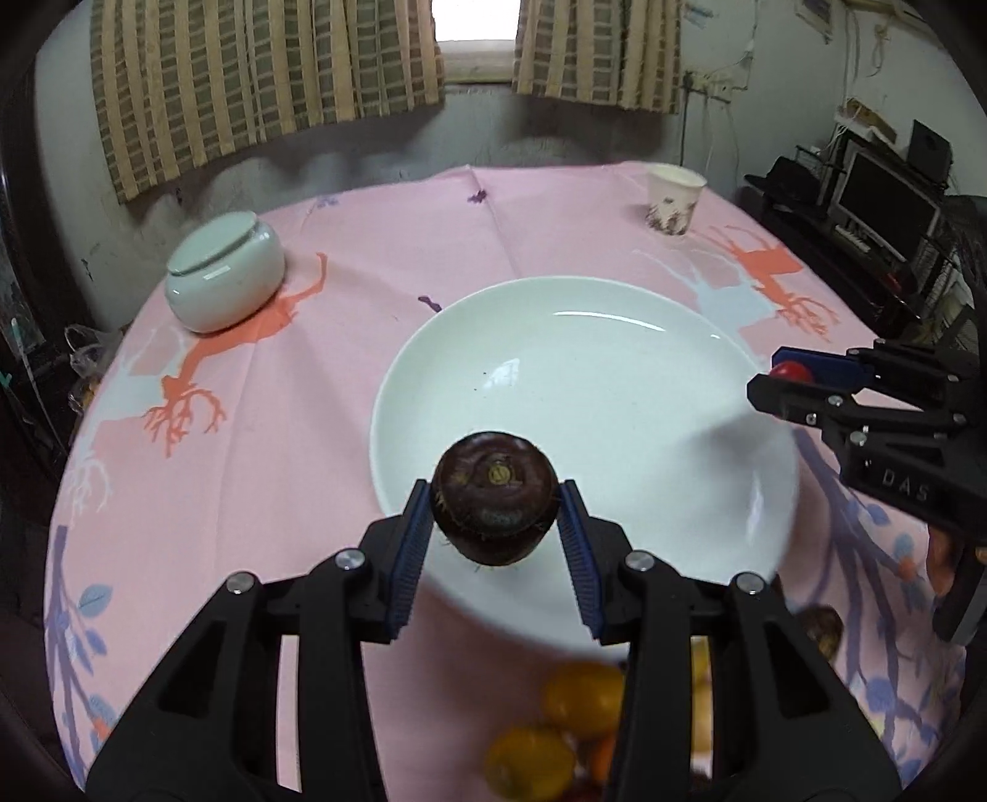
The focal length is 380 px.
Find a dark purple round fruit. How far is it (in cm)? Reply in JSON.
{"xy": [495, 488], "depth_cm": 11.3}
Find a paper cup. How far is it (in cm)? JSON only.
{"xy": [673, 187], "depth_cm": 34.1}
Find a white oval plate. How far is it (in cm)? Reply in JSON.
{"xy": [625, 385], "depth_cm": 24.8}
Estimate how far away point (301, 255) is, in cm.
36.6
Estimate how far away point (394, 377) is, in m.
0.22
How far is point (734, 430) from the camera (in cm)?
21.9
